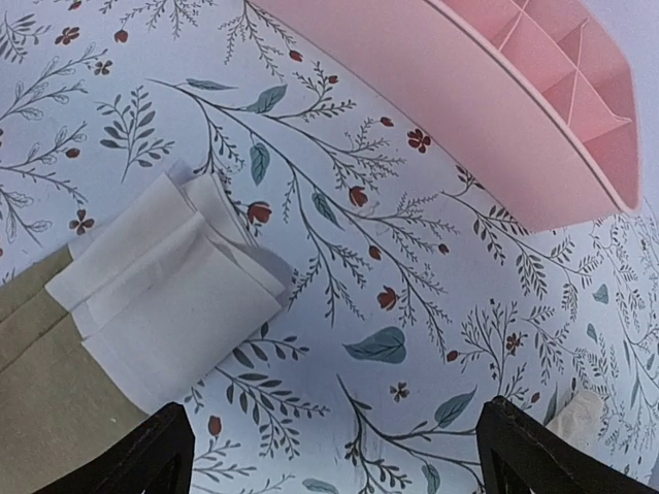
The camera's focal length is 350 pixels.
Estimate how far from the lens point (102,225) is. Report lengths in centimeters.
14.1 cm
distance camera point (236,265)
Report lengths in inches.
6.2 in
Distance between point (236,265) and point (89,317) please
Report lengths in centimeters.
7.4 cm
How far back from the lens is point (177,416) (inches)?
3.4 in
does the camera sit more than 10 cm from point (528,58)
yes
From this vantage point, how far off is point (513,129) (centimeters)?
15.7 cm
